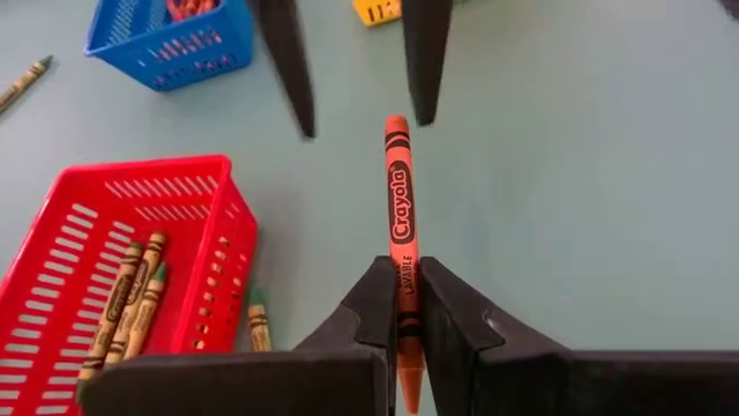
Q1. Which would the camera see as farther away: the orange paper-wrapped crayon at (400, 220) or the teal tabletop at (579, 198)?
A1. The teal tabletop

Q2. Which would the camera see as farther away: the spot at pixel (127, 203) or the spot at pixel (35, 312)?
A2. The spot at pixel (127, 203)

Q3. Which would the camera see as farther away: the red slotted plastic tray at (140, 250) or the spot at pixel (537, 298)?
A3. The red slotted plastic tray at (140, 250)

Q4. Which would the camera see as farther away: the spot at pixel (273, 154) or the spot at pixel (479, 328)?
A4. The spot at pixel (273, 154)

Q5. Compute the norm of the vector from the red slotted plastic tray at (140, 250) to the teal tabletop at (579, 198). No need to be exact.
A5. 27 cm

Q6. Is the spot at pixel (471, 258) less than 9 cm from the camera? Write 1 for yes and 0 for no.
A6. 0

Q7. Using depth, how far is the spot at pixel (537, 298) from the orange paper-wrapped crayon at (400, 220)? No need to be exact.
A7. 13 cm

